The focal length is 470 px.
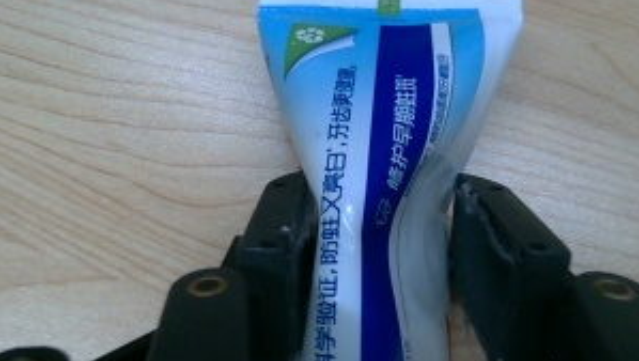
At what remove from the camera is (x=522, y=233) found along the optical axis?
7.2 centimetres

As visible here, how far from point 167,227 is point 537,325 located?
0.274ft

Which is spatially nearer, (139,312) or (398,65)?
(398,65)

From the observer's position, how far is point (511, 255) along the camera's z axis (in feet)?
0.231

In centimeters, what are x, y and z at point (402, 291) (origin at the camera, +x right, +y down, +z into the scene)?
(1.4, 1.9, 7.9)

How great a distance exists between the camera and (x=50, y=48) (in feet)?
0.416

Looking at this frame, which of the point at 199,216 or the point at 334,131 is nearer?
the point at 334,131

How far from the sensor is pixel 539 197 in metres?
0.112

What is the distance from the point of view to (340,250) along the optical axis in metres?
0.079

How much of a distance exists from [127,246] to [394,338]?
70 millimetres

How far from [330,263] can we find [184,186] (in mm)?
52

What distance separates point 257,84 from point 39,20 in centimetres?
6.2

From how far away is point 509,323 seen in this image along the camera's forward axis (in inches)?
2.77

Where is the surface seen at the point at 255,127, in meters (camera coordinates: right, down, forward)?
(-0.016, -0.013, 0.119)

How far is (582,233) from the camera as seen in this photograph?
0.358 feet

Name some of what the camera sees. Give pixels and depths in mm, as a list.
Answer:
- toothpaste tube [379, 144]: 82 mm

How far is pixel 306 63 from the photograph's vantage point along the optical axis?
8.9 cm

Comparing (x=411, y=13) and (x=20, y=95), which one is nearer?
(x=411, y=13)
